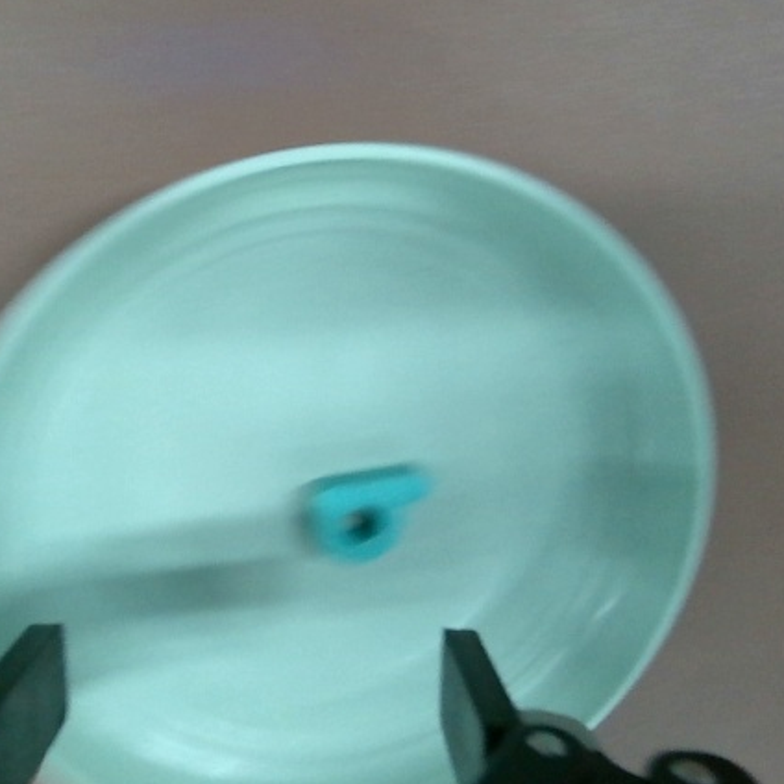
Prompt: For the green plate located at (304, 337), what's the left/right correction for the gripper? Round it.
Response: 1cm right

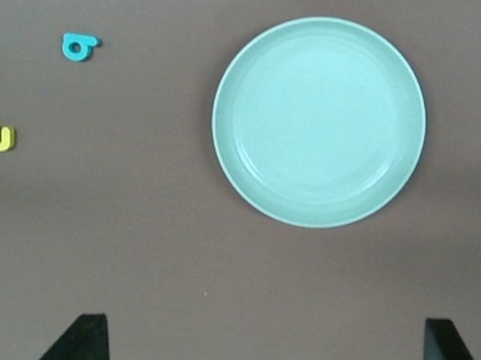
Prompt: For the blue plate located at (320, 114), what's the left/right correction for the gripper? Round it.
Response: 3cm right

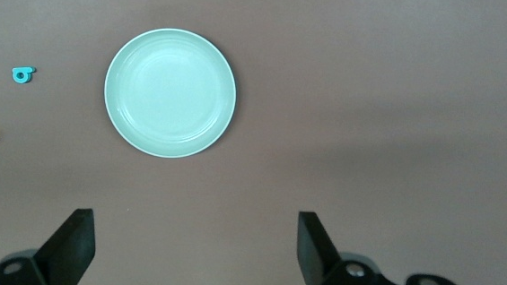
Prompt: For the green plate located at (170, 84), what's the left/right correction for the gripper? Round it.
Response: 7cm left

